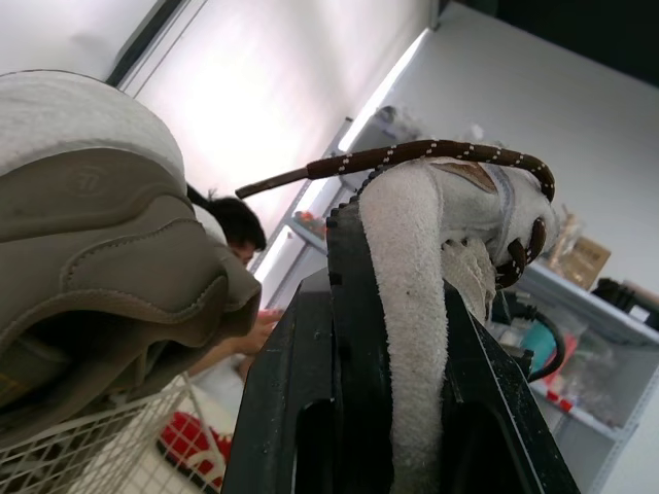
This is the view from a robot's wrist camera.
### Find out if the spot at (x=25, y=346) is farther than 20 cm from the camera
No.

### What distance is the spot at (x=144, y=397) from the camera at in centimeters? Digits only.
23.7

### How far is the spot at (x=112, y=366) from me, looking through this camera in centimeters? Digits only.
16.0

